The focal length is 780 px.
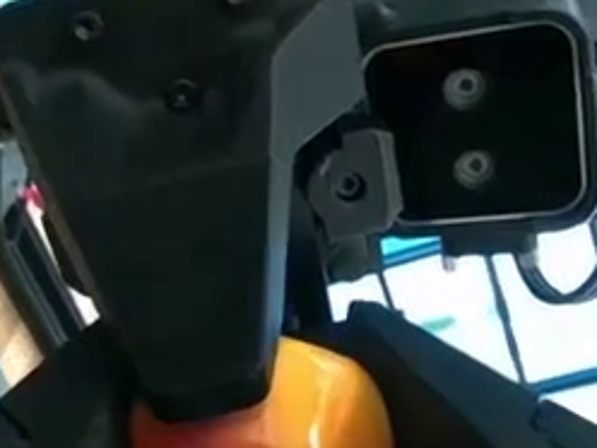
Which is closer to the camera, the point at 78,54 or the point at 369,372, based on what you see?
the point at 369,372

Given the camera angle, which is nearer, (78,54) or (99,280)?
(99,280)

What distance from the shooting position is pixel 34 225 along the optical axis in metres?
0.732

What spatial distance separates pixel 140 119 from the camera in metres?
0.111

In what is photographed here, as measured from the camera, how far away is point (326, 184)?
0.558 ft

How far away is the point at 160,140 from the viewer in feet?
0.356

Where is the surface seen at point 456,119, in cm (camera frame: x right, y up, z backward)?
(3.5, 2.4, -18.3)

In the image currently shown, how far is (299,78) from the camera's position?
0.121 m

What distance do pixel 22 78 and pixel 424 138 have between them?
0.102 metres

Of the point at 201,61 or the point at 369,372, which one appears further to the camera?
the point at 201,61

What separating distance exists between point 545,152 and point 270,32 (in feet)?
0.284

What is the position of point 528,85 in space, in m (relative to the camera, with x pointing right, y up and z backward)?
(0.049, 0.030, -0.179)

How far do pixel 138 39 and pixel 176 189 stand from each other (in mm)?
31

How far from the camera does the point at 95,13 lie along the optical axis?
0.119 metres

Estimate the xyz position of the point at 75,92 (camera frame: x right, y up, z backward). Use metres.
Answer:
(-0.033, 0.019, -0.112)

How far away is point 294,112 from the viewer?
11.7cm

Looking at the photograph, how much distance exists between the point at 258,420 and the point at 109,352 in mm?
18

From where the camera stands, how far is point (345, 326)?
105 mm

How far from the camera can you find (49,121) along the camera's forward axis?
4.27 inches

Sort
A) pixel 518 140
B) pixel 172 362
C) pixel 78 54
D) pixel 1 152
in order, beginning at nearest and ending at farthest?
1. pixel 172 362
2. pixel 78 54
3. pixel 518 140
4. pixel 1 152

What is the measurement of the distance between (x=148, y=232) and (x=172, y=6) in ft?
0.141

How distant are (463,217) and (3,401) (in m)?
0.138

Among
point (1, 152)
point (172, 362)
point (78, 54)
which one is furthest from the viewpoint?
point (1, 152)
